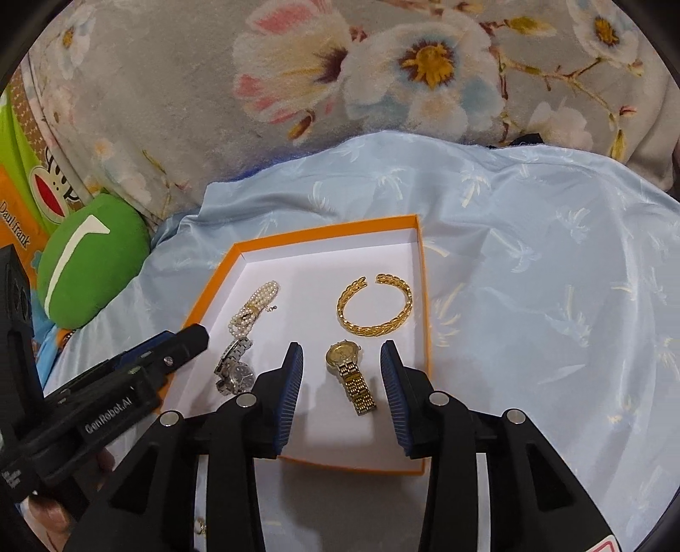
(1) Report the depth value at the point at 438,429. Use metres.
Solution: 0.066 metres
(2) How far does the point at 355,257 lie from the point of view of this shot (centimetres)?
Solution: 25.6 centimetres
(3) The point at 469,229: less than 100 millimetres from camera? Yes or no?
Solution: no
